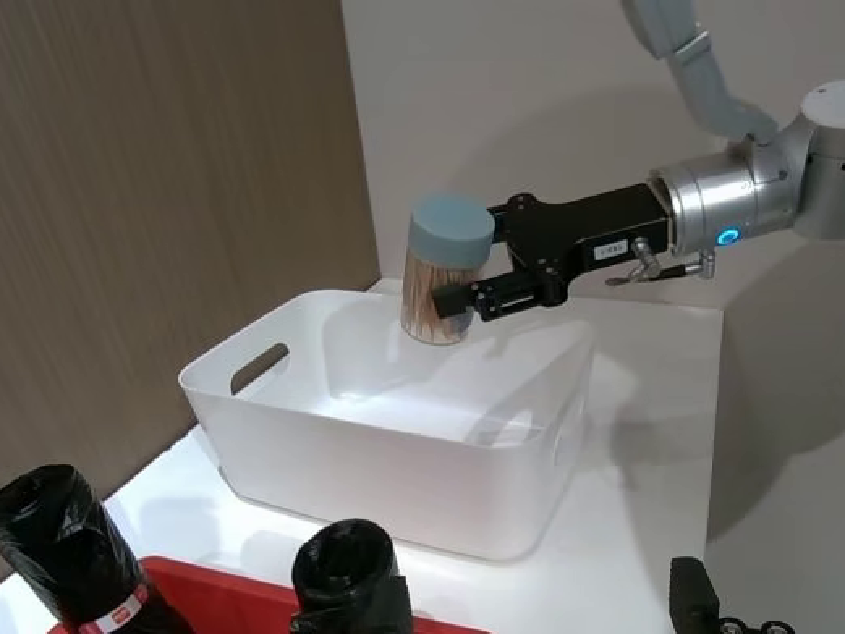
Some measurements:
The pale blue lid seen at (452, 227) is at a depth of 36.9 cm.
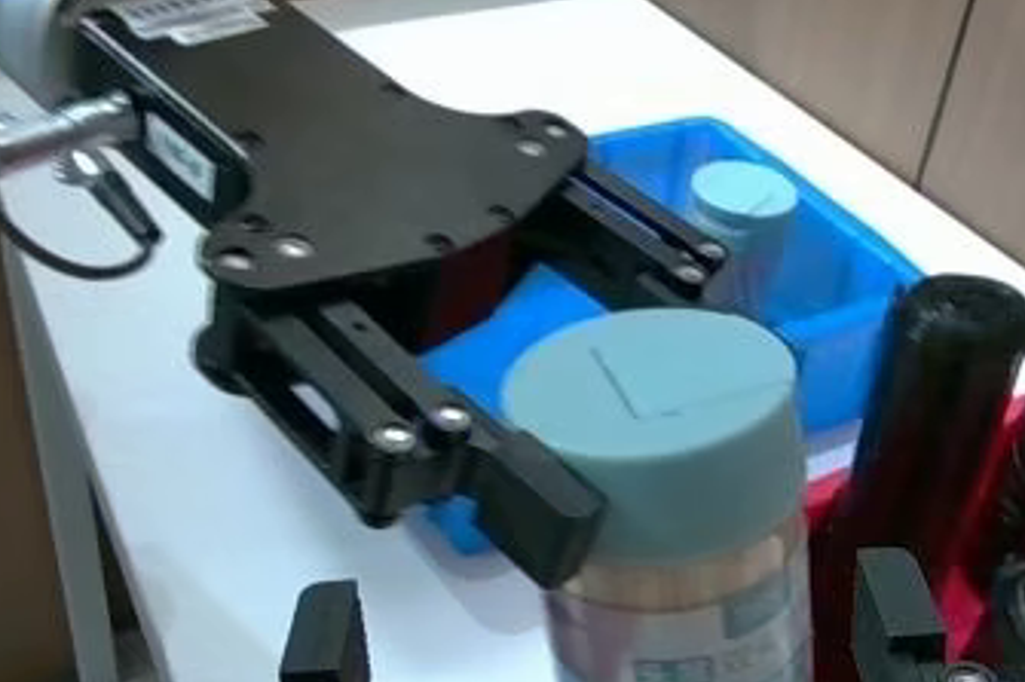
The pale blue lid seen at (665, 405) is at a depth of 19.2 cm.
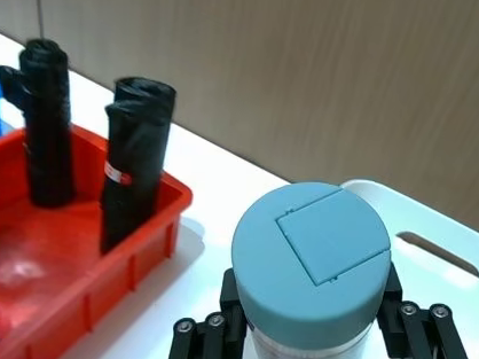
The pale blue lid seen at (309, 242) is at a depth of 13.2 cm.
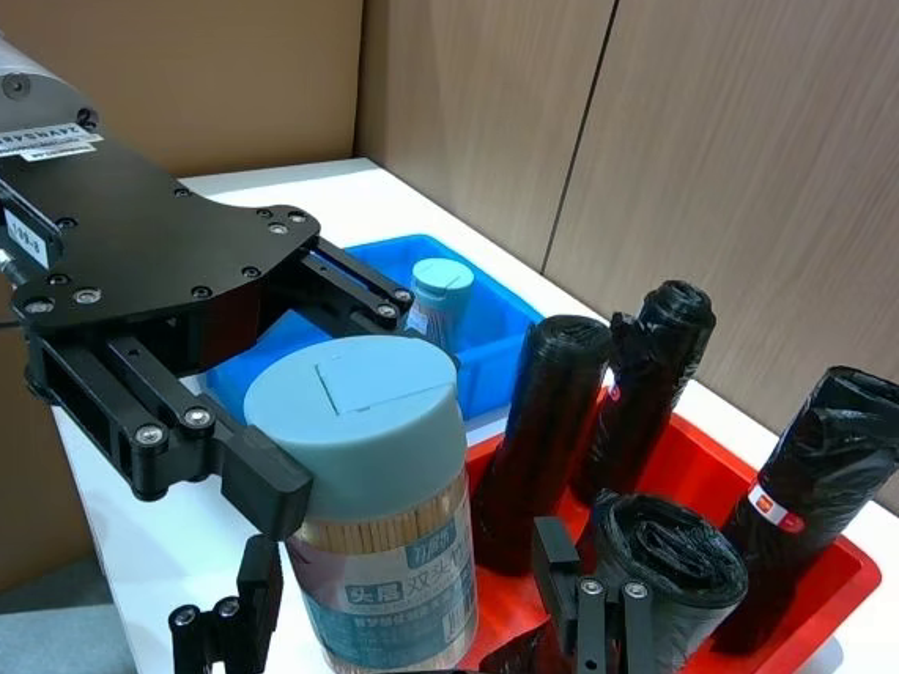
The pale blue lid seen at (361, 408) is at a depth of 13.1 cm.
